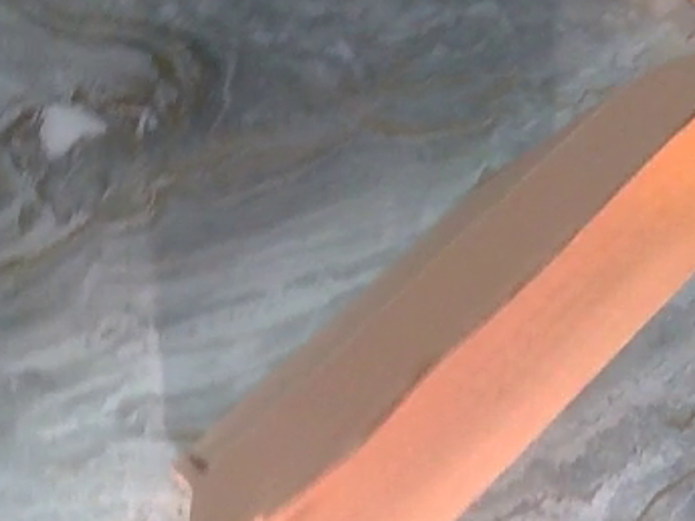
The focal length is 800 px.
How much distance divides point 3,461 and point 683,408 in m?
0.244

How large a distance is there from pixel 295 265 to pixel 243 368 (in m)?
0.041

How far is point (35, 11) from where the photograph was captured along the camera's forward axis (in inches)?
10.98

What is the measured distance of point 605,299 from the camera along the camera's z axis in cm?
18.5

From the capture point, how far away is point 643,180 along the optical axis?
18.9cm

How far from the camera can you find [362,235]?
288mm

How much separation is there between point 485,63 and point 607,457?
6.09 inches

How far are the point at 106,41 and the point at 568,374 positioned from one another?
198mm

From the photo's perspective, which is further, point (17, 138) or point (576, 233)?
point (17, 138)

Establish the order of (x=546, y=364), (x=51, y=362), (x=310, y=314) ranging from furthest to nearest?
(x=310, y=314) → (x=51, y=362) → (x=546, y=364)

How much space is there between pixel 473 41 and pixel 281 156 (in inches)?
3.54

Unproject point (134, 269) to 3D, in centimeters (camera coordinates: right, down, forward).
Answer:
(-7.2, 0.3, 26.6)

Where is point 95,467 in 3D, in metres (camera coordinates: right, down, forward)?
(-0.082, 0.067, 0.248)

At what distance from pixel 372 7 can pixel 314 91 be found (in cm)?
4.2

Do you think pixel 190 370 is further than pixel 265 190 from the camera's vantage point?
No

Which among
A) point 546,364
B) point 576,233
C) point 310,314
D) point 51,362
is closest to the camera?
point 576,233

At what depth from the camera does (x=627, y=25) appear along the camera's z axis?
336mm

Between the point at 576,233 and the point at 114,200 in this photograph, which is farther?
the point at 114,200

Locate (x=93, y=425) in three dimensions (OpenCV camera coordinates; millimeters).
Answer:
(-83, 54, 251)

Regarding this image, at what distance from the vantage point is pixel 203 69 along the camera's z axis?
28.9cm

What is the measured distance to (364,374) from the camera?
0.510 feet

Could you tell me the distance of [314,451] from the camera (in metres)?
0.142

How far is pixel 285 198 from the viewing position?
0.285 meters
